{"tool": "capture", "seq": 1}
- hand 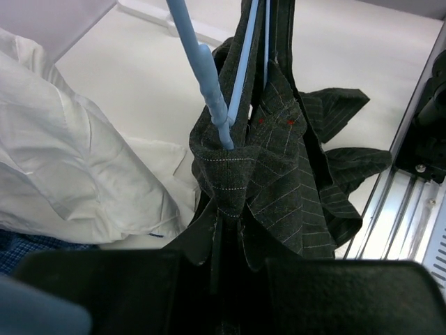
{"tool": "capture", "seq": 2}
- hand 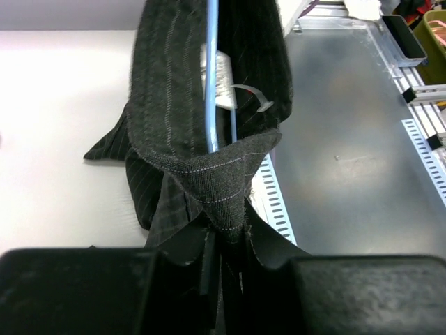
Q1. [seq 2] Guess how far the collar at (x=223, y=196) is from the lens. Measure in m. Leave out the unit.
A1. 0.090

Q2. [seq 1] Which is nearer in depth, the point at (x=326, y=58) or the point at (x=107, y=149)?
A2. point at (x=107, y=149)

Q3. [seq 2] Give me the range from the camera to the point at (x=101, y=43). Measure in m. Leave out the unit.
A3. 0.537

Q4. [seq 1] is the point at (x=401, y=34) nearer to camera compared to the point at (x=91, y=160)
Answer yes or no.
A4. No.

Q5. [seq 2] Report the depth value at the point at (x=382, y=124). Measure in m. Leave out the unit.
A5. 0.602

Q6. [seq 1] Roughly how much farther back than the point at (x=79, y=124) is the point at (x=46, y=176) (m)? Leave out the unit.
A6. 0.055

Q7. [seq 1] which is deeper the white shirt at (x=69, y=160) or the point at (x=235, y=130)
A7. white shirt at (x=69, y=160)

